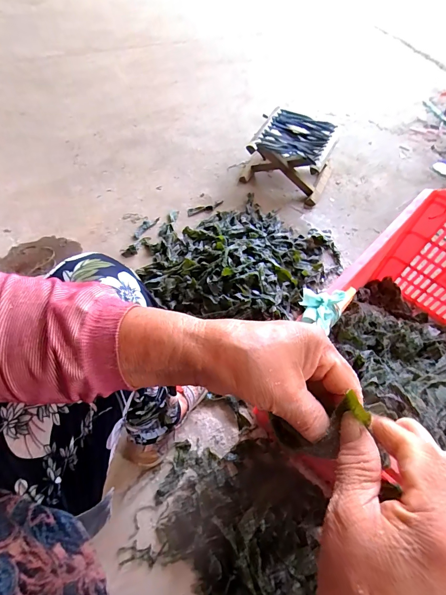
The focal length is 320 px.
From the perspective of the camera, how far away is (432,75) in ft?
5.333

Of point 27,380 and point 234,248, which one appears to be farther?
point 234,248

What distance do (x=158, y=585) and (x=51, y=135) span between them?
1.282 meters

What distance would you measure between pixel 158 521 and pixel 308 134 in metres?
1.048

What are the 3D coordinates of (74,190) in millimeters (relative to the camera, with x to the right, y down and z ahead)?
(-466, -333, 1008)

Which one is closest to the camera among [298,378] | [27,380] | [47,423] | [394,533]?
[394,533]

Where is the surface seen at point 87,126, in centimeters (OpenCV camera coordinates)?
(-49.1, -62.0, 116.7)

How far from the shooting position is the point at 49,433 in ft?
0.928

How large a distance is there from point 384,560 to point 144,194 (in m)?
1.009

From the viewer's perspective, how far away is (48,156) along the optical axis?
3.530 feet

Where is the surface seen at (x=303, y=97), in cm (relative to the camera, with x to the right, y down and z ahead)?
(33.9, -83.6, 134.9)

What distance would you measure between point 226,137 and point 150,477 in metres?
1.094

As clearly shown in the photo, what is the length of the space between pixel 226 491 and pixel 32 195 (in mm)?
943

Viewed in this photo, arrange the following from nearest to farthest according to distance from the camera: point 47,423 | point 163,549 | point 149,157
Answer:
point 47,423 → point 163,549 → point 149,157

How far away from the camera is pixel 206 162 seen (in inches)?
43.37

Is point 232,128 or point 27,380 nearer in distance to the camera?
point 27,380

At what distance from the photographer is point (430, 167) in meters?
1.184

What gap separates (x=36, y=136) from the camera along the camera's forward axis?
1.135 metres

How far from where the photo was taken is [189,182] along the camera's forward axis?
3.361 ft

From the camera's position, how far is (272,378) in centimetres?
18.0

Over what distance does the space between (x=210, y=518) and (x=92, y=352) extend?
1.518ft

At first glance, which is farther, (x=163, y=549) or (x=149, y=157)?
(x=149, y=157)

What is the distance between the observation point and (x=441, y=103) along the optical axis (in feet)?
4.761
